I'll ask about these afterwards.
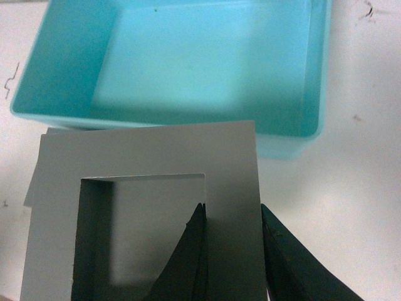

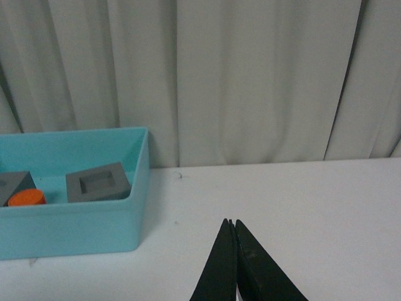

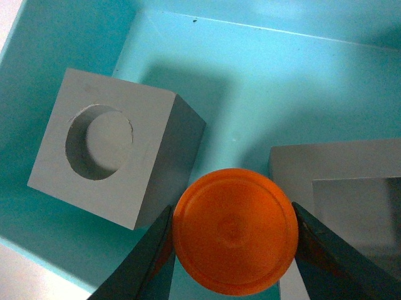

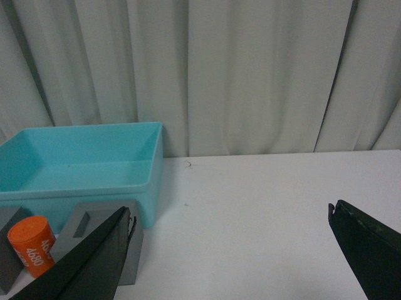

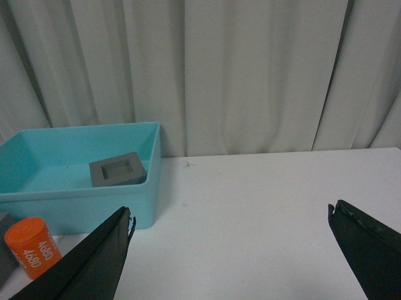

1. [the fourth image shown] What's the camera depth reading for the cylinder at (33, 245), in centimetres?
about 32.2 cm
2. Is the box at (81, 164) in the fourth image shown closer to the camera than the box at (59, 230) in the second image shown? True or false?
false
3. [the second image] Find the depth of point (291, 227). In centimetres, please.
about 47.1 cm
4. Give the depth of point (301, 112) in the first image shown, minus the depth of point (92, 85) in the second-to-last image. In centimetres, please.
-24.7 cm
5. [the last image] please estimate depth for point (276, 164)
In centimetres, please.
about 59.1 cm
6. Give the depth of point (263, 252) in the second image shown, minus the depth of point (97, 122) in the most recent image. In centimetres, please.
-49.9 cm
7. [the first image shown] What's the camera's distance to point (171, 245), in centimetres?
about 10.2 cm
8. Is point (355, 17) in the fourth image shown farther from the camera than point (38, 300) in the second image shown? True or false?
true
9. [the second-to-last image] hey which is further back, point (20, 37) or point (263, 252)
point (20, 37)
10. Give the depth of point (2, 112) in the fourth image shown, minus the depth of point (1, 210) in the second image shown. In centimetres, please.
18.0 cm
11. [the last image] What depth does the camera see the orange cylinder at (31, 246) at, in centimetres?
about 32.0 cm
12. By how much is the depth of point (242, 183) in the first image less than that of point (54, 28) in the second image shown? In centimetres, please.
39.7 cm
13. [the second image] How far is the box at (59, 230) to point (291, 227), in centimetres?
about 35.1 cm
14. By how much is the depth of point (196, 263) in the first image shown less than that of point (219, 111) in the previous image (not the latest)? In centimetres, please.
48.5 cm
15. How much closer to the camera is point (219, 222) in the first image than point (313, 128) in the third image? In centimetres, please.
12.0 cm
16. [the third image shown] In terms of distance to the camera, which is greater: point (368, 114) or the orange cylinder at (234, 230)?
point (368, 114)
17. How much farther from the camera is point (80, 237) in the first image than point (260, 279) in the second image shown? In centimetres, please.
2.8 cm
